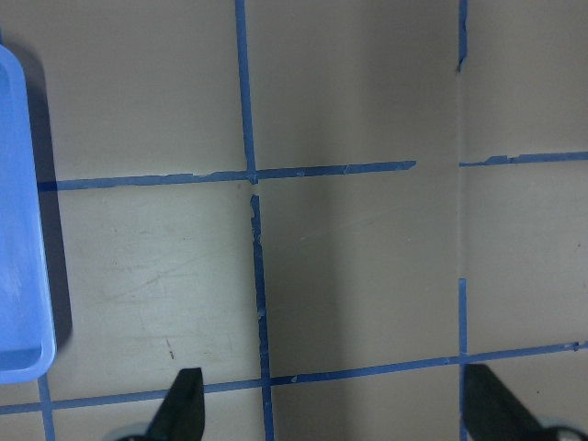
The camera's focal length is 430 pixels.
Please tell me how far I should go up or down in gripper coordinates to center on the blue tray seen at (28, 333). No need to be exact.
The up/down move of the end effector in its own frame that lines it up with the blue tray seen at (28, 333) is 0.09 m down.
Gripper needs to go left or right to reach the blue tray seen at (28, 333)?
The side of the gripper that the blue tray seen at (28, 333) is on is the left.
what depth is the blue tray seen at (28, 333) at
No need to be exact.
Along the camera's viewing axis, the blue tray seen at (28, 333) is 0.45 m out.
